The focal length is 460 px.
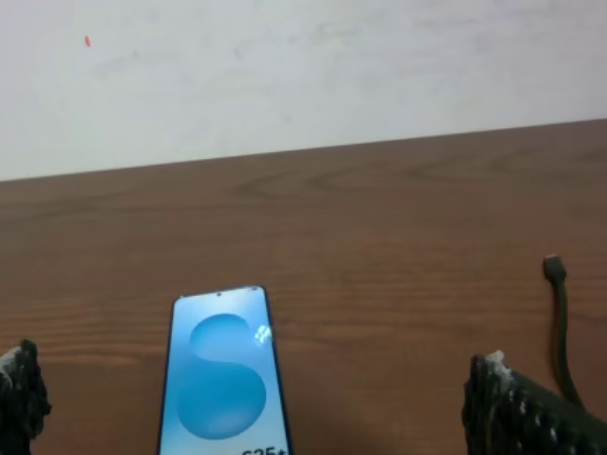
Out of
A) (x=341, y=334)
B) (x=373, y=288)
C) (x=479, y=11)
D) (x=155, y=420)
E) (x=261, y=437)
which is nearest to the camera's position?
(x=261, y=437)

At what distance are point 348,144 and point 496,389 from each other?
546 millimetres

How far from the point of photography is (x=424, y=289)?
0.367 meters

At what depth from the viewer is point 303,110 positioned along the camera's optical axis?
590 mm

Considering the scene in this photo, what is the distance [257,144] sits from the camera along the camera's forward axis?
0.607 meters

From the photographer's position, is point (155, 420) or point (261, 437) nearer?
point (261, 437)

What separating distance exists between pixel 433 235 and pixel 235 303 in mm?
194

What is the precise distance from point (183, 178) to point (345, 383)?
36.5 centimetres

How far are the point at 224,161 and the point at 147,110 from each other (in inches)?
4.68

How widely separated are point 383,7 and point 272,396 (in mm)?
454

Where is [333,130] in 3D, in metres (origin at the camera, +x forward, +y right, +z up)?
(0.607, 0.037, 0.128)

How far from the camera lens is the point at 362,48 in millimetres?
556

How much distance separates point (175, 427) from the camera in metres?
0.262

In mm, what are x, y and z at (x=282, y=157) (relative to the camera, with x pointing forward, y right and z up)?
(602, -29, 93)

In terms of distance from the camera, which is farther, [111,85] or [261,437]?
[111,85]

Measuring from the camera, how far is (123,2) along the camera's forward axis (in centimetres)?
50.8

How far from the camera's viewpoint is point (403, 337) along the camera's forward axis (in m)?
0.326

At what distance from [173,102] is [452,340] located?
0.434 metres

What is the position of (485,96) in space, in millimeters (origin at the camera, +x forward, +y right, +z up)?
(601, 228, 166)

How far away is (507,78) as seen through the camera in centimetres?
59.2

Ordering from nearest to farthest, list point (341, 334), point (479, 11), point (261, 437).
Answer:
point (261, 437) < point (341, 334) < point (479, 11)

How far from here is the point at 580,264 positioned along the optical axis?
1.256ft

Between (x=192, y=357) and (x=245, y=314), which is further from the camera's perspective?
(x=245, y=314)
